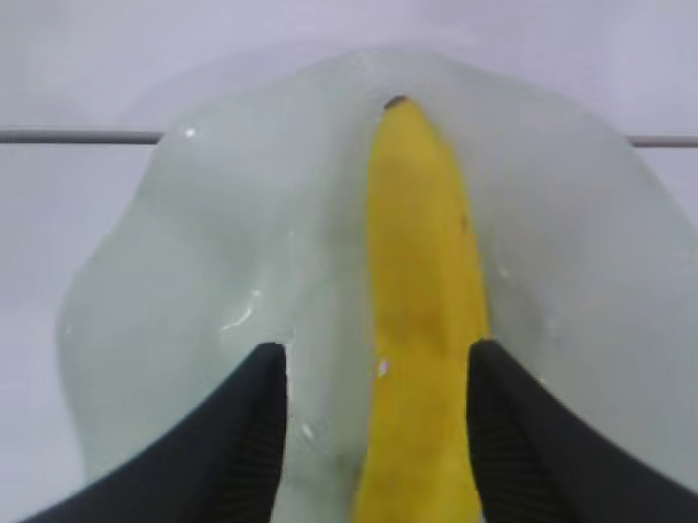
[request] Tell me the along-axis distance from the gripper's tips to the banana near (424, 322).
Options: 5.3 in | 3.6 in | 2.4 in
[reply] 2.4 in
[request] Tell me the along-axis distance from the gripper's tips to the plate near (185, 322).
Options: 1.4 in | 2.2 in | 0.8 in | 3.6 in
[reply] 3.6 in
[request] Relative to the gripper, is the banana near (424, 322) on the left?
Options: No | Yes
[reply] No
[request] For the plate near (185, 322), what's the left/right correction for the gripper?
Options: 2.9 in left | 2.9 in right
[reply] 2.9 in left
